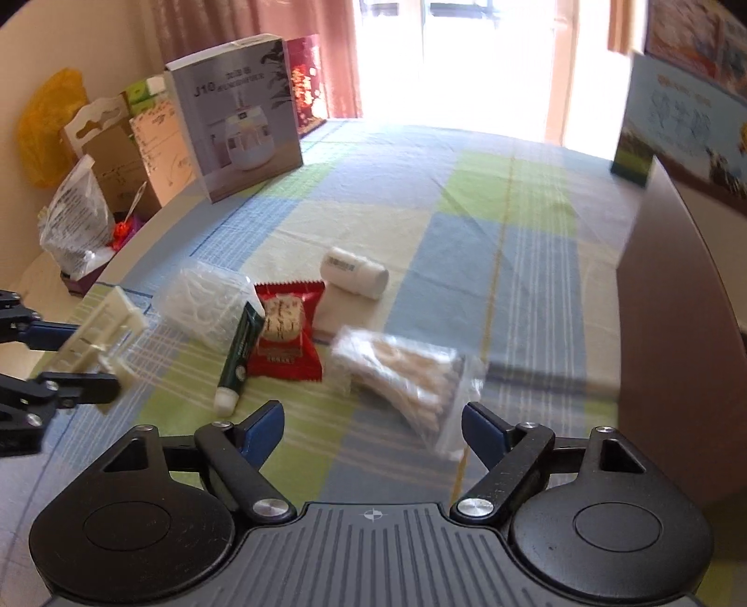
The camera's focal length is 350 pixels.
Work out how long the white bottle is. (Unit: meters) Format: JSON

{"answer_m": 0.051}

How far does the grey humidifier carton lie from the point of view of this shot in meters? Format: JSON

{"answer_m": 0.324}

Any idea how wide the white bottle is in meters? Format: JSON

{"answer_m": 0.027}

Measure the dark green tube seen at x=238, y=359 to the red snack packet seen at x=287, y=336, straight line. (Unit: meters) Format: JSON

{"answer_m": 0.038}

